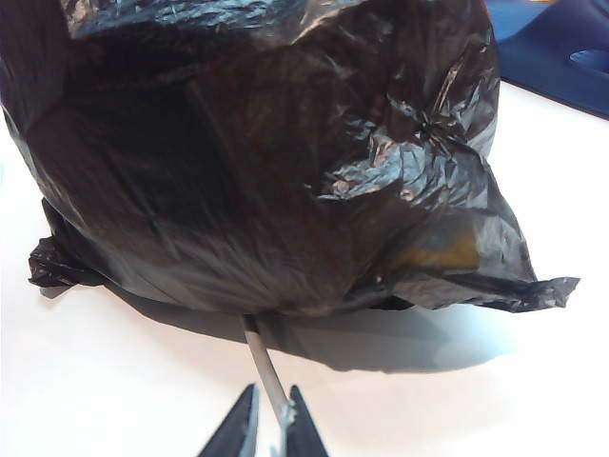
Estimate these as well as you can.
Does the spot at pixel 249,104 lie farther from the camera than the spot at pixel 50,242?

no

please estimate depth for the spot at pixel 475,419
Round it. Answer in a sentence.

The distance between the lens and the spot at pixel 475,419 is 7 in.

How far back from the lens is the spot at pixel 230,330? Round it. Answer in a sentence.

The range from the camera to the spot at pixel 230,330 is 9 in.

